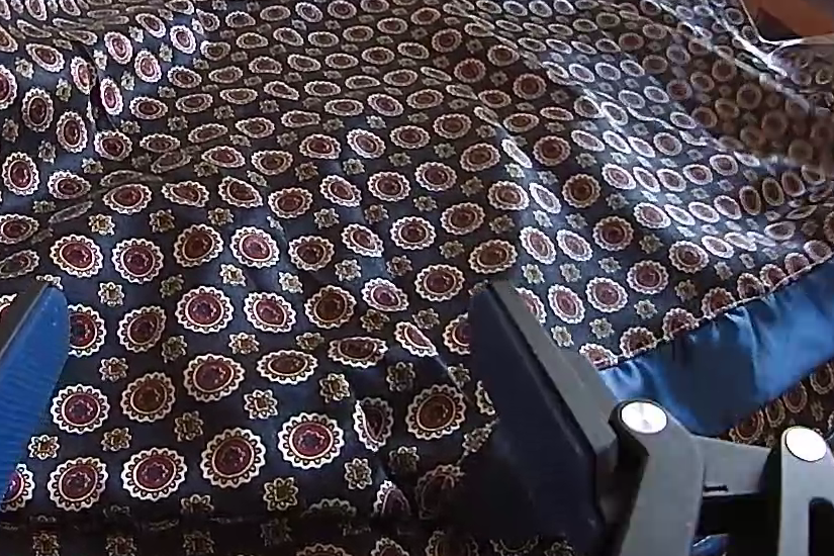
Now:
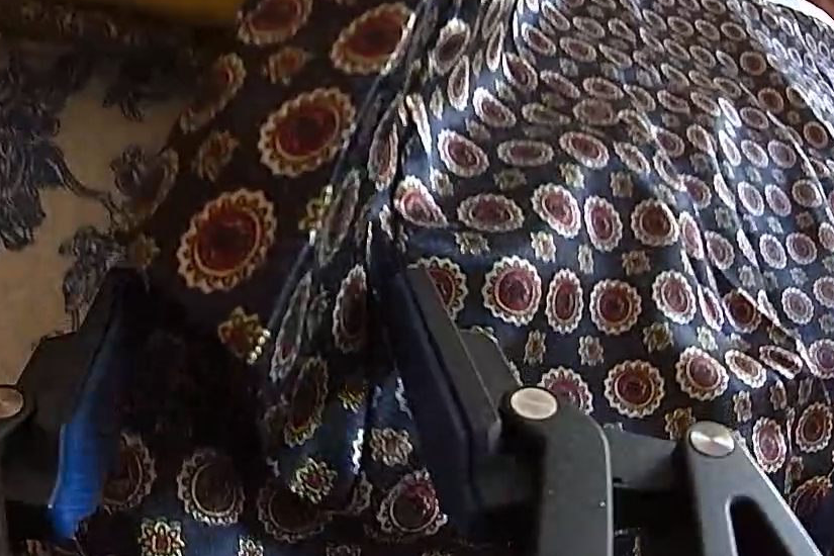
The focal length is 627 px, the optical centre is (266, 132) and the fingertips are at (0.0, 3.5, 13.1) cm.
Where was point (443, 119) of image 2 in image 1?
[2, 206]
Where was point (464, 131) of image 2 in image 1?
[29, 211]
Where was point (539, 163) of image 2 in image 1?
[71, 218]
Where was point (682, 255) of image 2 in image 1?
[226, 268]
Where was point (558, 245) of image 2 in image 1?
[66, 284]
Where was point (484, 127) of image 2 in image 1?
[53, 202]
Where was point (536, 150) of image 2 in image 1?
[79, 208]
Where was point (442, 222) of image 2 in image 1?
out of view
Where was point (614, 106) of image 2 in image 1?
[203, 147]
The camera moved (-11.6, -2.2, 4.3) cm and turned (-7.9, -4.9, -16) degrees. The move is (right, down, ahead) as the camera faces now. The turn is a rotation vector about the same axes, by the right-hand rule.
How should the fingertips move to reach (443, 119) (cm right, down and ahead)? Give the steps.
Same point in image 1: (2, 206)
Lens distortion: large, but it mostly cancels out here
Without the rotation = (2, 206) rotated by (7.9, 4.9, 16) degrees = (64, 53)
Shift in x = 64 - 443 = -379 px
Pixels from centre = 64 - 266 = -202 px
Depth = (focal length * move right - pixels from centre * move ahead) / shift = (627 * (-11.6) - (-202) * 4.3) / (-379) = (-7273.2 - (-868.6)) / (-379) = -6404.6 / (-379) = 16.9 cm
Right of the camera = (x - centre x) * depth / focal length = (443 - 266) * 16.9 / 627 = 4.8 cm
Down from the camera = (y - centre y) * depth / focal length = (119 - 132) * 16.9 / 627 = -0.4 cm
From the fingertips = (right, down, depth) - fingertips = (4.8, -0.4, 16.9) - (0.0, 3.5, 13.1) = (4.8, -3.9, 3.8) cm
Between the fingers? no
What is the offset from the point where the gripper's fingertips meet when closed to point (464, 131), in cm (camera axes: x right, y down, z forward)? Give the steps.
Same point in image 1: (29, 211)
Lens distortion: small
Without the rotation = (29, 211) rotated by (7.9, 4.9, 16) degrees = (88, 65)
Shift in x = 88 - 464 = -376 px
Pixels from centre = 88 - 266 = -178 px
Depth = (focal length * move right - pixels from centre * move ahead) / shift = (627 * (-11.6) - (-178) * 4.3) / (-376) = (-7273.2 - (-765.4)) / (-376) = -6507.8 / (-376) = 17.3 cm
Right of the camera: about 5.7 cm
Down from the camera: about 0.0 cm
From the fingertips = (right, down, depth) - fingertips = (5.7, 0.0, 17.3) - (0.0, 3.5, 13.1) = (5.7, -3.5, 4.2) cm
Between the fingers? no
